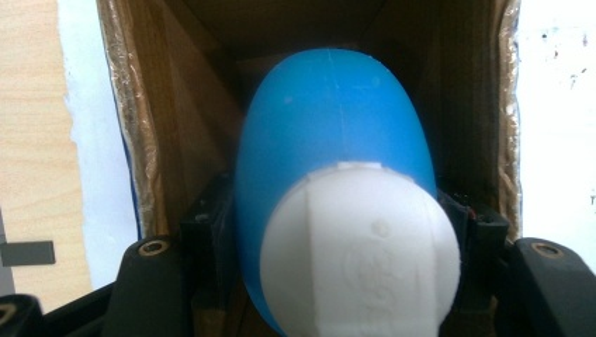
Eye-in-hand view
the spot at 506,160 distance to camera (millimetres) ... 78
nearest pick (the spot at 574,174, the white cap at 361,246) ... white cap at 361,246
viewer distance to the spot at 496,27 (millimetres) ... 76
